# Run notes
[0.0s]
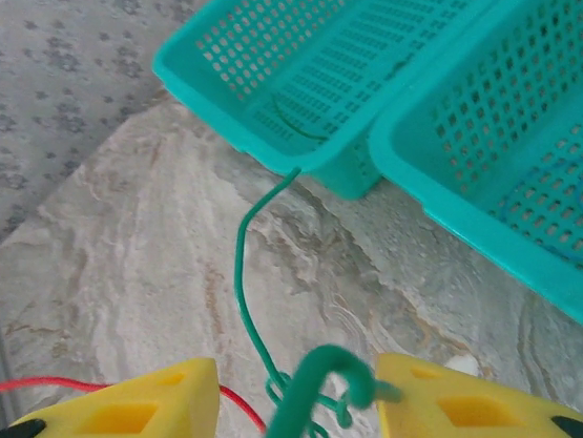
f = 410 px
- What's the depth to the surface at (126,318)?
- 386 millimeters.
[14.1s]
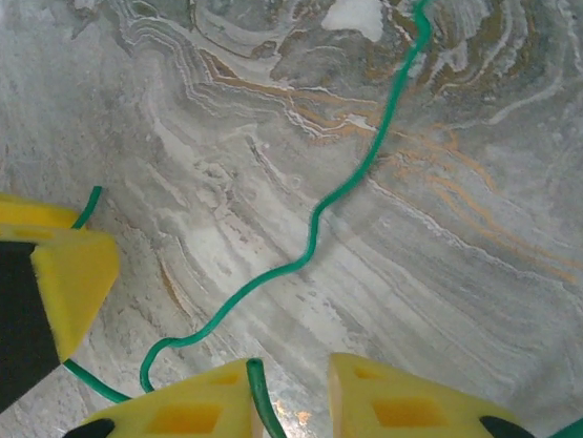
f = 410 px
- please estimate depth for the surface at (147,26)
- 169 millimeters.
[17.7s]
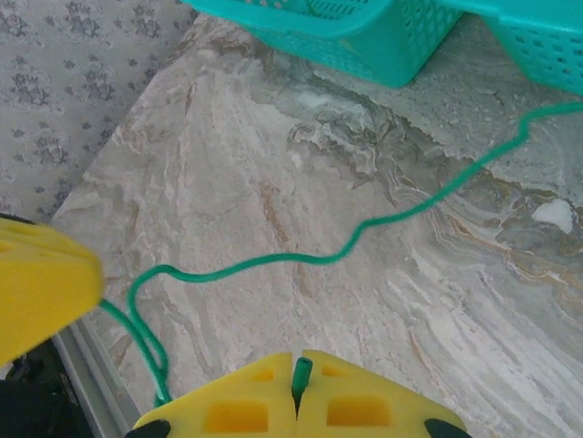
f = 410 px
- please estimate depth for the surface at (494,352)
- 223 millimeters.
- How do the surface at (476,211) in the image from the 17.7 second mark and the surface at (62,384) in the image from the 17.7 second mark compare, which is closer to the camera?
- The surface at (476,211) in the image from the 17.7 second mark.
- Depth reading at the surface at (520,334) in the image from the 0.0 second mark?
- 247 millimeters.
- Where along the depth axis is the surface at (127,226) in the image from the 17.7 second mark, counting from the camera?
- 457 millimeters.
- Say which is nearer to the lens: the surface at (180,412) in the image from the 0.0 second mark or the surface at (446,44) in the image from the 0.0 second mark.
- The surface at (180,412) in the image from the 0.0 second mark.
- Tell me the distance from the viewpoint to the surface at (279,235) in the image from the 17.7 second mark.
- 337 millimeters.
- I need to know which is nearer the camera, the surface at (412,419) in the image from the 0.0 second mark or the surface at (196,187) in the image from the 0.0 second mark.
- The surface at (412,419) in the image from the 0.0 second mark.
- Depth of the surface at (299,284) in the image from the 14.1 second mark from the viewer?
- 127 millimeters.
